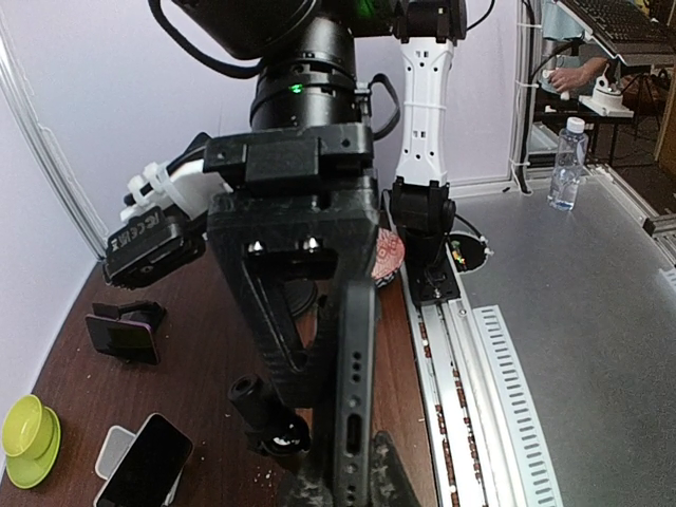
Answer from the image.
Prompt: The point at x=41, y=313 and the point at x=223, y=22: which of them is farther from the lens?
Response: The point at x=41, y=313.

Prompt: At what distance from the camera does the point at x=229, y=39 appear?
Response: About 13.0 centimeters.

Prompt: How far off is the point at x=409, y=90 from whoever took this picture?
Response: Roughly 40.2 centimeters.

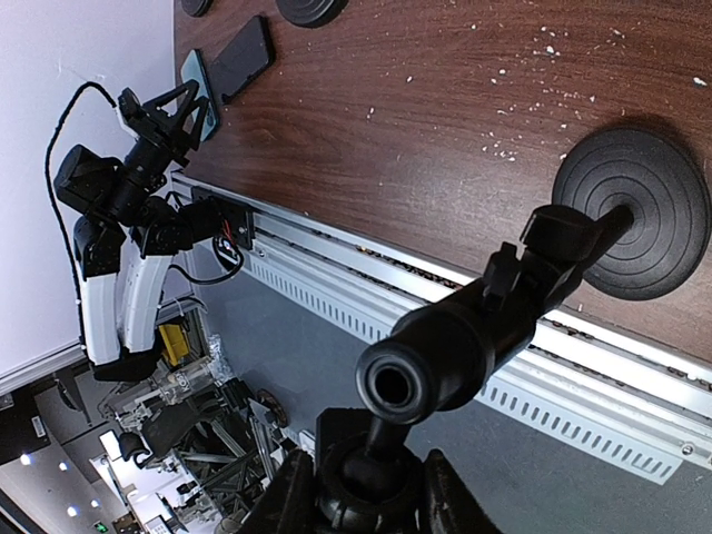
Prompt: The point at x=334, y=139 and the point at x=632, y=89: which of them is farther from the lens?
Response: The point at x=334, y=139.

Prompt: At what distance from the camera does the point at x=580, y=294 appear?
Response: About 25.2 centimeters.

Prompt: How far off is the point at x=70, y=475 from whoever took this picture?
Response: Roughly 313.3 centimeters.

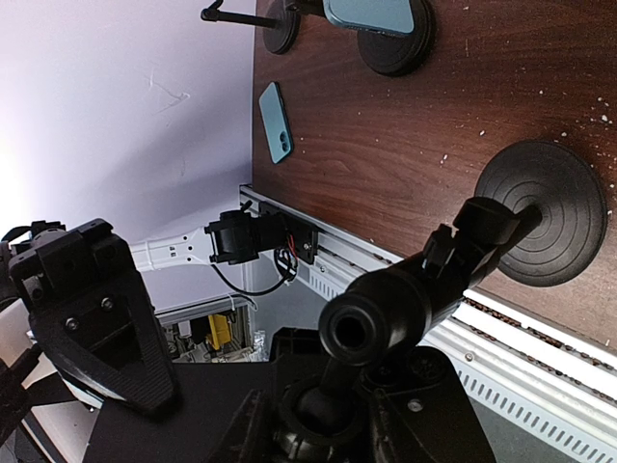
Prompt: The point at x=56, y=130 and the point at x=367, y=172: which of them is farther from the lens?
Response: The point at x=56, y=130.

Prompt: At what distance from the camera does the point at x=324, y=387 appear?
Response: About 8.1 centimeters.

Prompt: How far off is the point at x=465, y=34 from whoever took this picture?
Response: Roughly 26.3 centimeters.

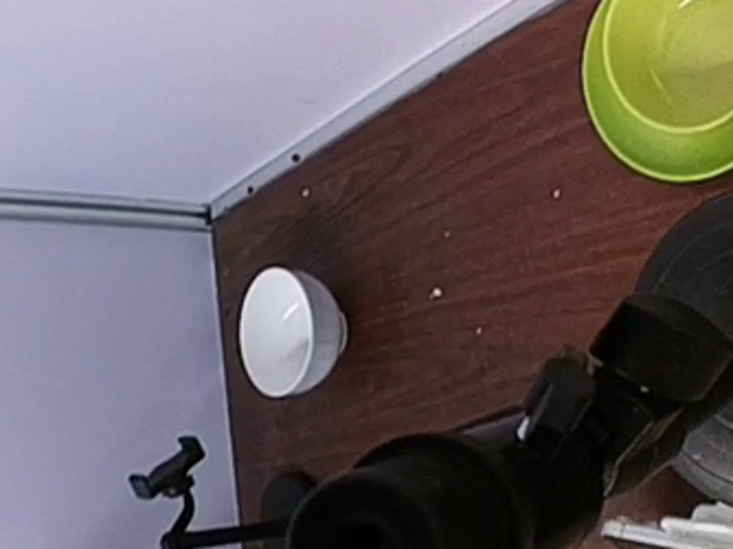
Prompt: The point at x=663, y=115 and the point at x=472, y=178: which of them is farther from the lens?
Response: The point at x=472, y=178.

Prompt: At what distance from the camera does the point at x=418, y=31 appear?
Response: About 59.9 centimeters.

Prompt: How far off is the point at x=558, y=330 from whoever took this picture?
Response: Roughly 51.6 centimeters.

